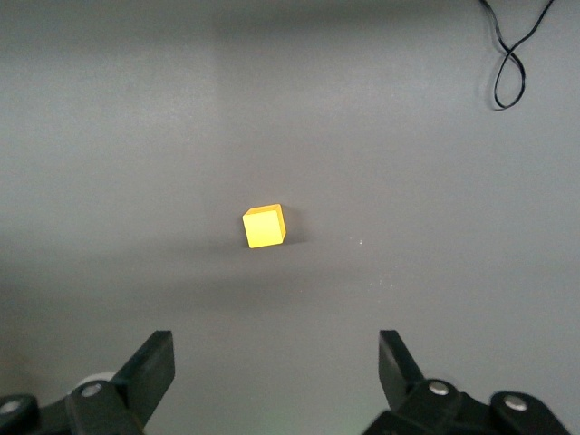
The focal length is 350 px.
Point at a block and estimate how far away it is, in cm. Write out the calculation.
Pixel: (265, 226)
Edge pixels: (245, 229), (284, 222)
Span in the image = √((284 − 245)² + (229 − 222)²) = 40 px
Physical span ≈ 5.6 cm
Depth = focal length × physical span / span in the image = 350 × 5.6 / 40 = 49.0 cm
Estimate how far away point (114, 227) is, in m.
0.58
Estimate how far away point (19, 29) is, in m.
0.52
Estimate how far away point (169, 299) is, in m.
0.60
